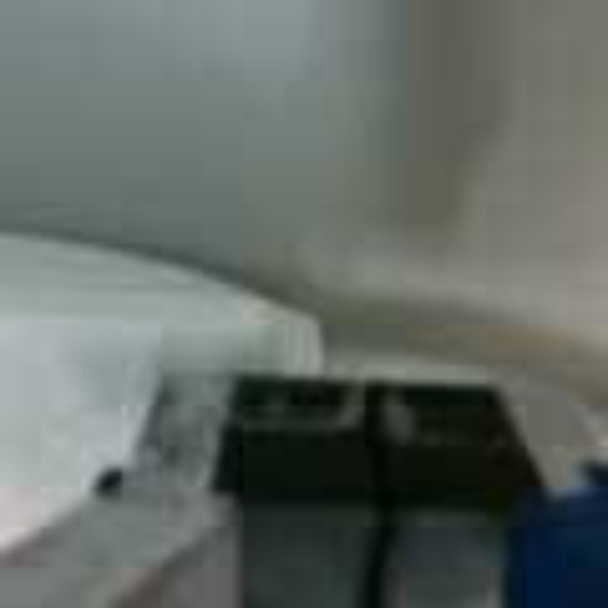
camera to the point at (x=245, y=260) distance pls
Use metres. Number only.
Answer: 0.075
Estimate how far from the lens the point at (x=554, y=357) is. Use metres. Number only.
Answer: 0.078
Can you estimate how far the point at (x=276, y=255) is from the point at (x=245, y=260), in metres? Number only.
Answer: 0.003
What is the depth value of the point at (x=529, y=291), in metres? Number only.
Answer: 0.075
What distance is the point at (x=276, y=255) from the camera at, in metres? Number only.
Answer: 0.075
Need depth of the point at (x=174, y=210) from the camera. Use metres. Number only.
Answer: 0.073
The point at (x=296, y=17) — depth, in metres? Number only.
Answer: 0.063
